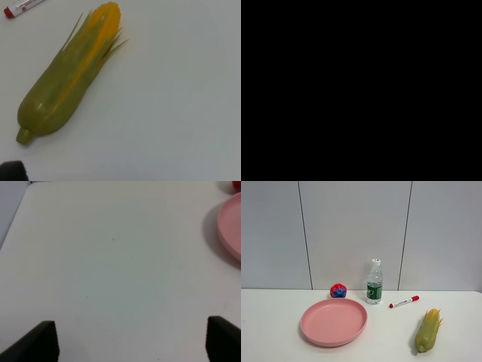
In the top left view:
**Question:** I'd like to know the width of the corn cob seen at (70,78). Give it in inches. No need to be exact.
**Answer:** About 2 in, judging by the image.

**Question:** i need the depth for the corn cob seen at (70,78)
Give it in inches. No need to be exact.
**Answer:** 17 in, roughly.

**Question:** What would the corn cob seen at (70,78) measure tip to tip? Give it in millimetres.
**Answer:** I'd say 203 mm.

